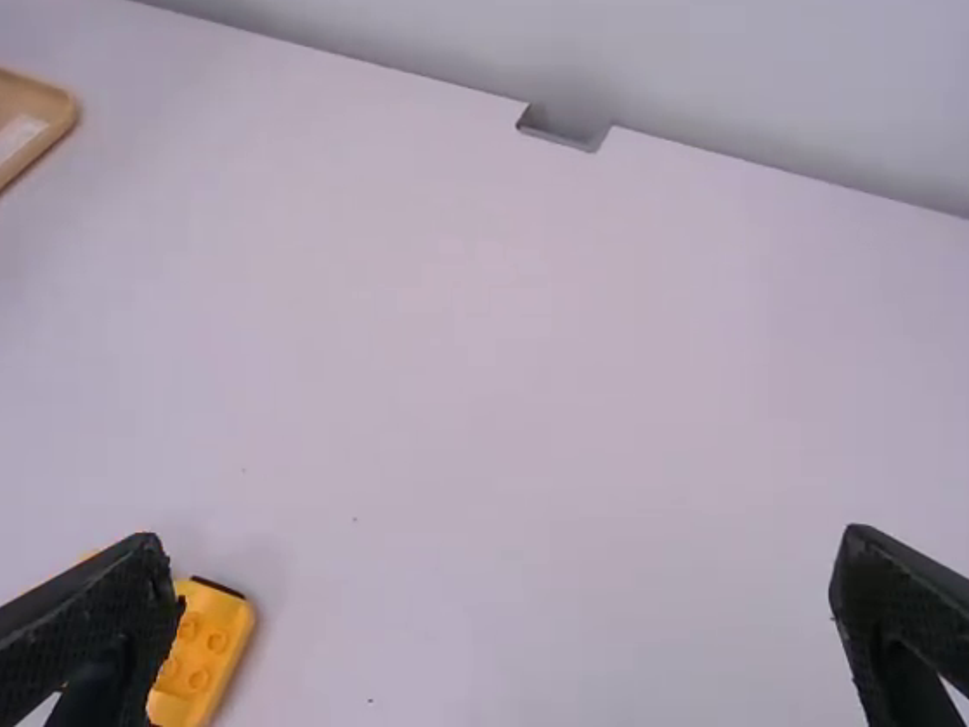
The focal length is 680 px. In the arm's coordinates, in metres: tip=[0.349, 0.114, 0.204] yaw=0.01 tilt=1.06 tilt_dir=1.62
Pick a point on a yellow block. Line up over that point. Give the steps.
Yellow block: pixel (215, 623)
Spot straight below the gripper: (552, 714)
Gap right in the image ≈ -0.150 m
Gap up in the image ≈ 0.035 m
Image right, in the arm's axes = (cos(yaw), sin(yaw)) = (cos(0.01), sin(0.01)) = (1.000, 0.010)
Image up, in the arm's axes = (-sin(yaw), cos(yaw)) = (-0.010, 1.000)
Move = gap right × image right + gap up × image up = -0.150 × (1.000, 0.010) + 0.035 × (-0.010, 1.000) = (-0.150, 0.034) m
New position = tip + move = (0.349, 0.114) + (-0.150, 0.034) = (0.199, 0.148) m
Distance to move = √((-0.150)² + 0.034²) = 0.154 m
Already lined up (within 0.02 m)? 0.154 ≥ 0.02, so no
